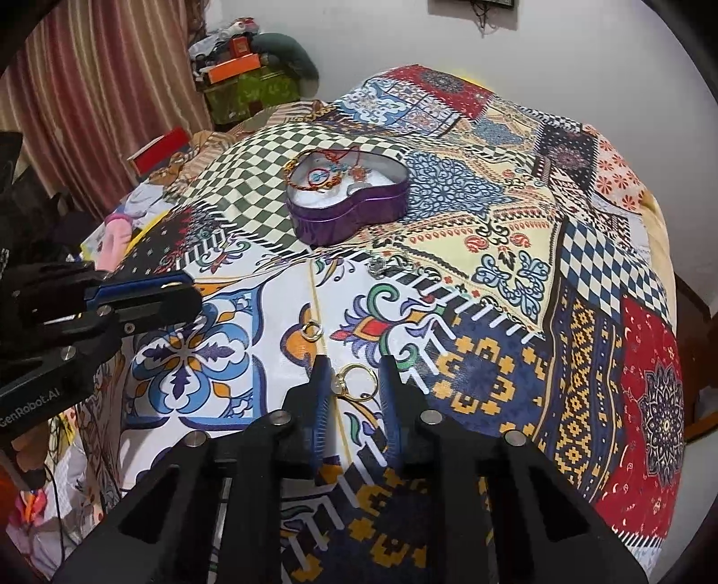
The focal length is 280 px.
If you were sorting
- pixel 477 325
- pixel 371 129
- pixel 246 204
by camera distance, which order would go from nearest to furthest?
pixel 477 325 < pixel 246 204 < pixel 371 129

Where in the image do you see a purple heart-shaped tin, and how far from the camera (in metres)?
(355, 214), 0.195 metres

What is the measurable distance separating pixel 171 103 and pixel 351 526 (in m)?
1.979

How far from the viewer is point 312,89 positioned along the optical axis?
1379mm

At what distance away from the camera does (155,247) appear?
0.209 meters

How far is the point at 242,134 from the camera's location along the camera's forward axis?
0.890 meters

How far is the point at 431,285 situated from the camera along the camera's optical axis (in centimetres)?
14.5

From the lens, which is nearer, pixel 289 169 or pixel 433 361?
pixel 433 361

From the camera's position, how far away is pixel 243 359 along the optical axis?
0.119 m

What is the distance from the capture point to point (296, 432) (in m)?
0.073

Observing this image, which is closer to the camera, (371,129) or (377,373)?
(377,373)

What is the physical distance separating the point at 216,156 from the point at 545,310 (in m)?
0.906

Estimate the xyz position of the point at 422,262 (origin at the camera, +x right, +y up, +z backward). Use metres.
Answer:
(0.041, 0.019, -0.153)

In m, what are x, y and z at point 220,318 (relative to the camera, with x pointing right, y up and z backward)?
(-0.070, -0.012, -0.137)

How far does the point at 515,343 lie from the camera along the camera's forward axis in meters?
0.120

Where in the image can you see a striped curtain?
(90, 90)

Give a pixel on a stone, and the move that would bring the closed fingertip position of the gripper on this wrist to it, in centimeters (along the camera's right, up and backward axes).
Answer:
(355, 382), offset (0.1, 0.0, 1.5)

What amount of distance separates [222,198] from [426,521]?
0.284 meters

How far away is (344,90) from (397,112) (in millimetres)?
1224

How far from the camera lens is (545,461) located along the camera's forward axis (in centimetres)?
5.1
